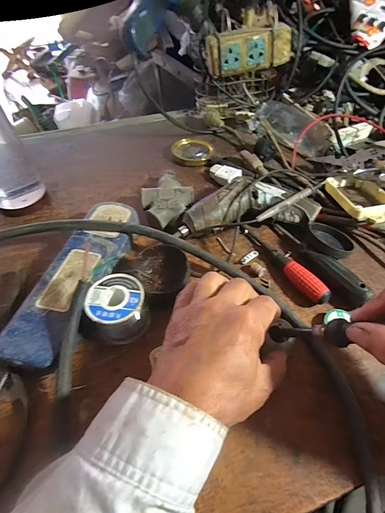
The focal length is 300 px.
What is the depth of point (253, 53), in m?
0.46
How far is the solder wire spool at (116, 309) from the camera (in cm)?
29.5
